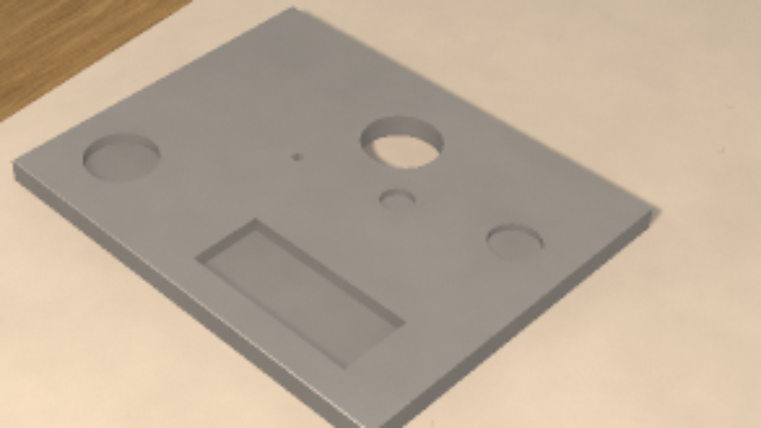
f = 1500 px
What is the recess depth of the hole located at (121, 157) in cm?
0.6

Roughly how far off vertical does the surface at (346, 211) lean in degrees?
90

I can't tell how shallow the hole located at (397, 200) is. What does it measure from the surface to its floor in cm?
0.4

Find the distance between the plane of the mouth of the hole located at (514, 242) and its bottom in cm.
0.4

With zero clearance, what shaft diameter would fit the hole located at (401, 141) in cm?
3.6

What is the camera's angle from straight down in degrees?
48

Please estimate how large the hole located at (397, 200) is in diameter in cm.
1.5

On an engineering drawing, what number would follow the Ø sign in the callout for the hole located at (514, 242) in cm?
2.3

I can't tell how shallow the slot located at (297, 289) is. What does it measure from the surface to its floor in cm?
0.7

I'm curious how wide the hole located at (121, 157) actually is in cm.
3.4

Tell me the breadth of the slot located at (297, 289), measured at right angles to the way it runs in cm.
3.5

